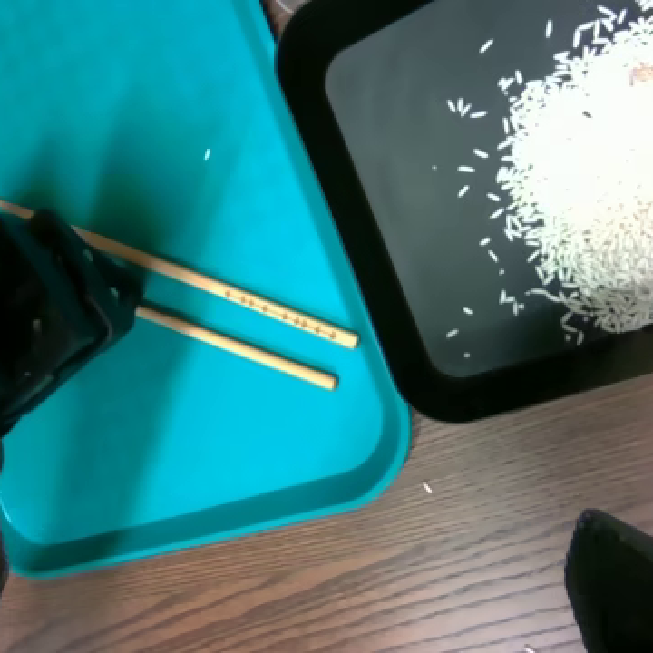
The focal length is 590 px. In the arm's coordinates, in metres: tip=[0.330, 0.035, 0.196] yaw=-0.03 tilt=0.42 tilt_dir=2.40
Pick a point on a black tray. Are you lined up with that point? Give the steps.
Black tray: pixel (410, 227)
Spot straight below the gripper: (419, 335)
Error right in the image: about -0.007 m
Error up in the image: about 0.052 m
Image right, in the arm's axes = (cos(yaw), sin(yaw)) = (cos(-0.03), sin(-0.03)) = (1.000, -0.030)
Image up, in the arm's axes = (-sin(yaw), cos(yaw)) = (0.030, 1.000)
Move = error right * image right + error up * image up = -0.007 * (1.000, -0.030) + 0.052 * (0.030, 1.000) = (-0.005, 0.052) m
Target = tip + move = (0.330, 0.035) + (-0.005, 0.052) = (0.325, 0.087) m
Distance to move = sqrt((-0.005)^2 + 0.052^2) = 0.052 m
Lined up (within 0.02 m)? 0.052 >= 0.02, so no
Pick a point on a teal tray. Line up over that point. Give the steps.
Teal tray: pixel (185, 450)
Spot straight below the gripper: (419, 335)
Error right in the image: about -0.129 m
Error up in the image: about -0.076 m
Image right, in the arm's axes = (cos(yaw), sin(yaw)) = (cos(-0.03), sin(-0.03)) = (1.000, -0.030)
Image up, in the arm's axes = (-sin(yaw), cos(yaw)) = (0.030, 1.000)
Move = error right * image right + error up * image up = -0.129 * (1.000, -0.030) + (-0.076) * (0.030, 1.000) = (-0.131, -0.072) m
Target = tip + move = (0.330, 0.035) + (-0.131, -0.072) = (0.199, -0.037) m
Distance to move = sqrt((-0.131)^2 + (-0.072)^2) = 0.149 m
Lined up before the move (within 0.02 m)? 0.149 >= 0.02, so no
